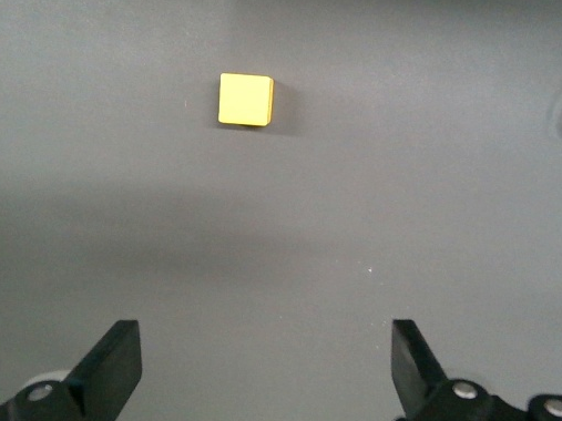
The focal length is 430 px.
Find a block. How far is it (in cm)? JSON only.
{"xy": [244, 93], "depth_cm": 43.7}
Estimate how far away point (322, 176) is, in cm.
49.6
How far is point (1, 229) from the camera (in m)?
0.526
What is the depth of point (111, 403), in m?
0.128
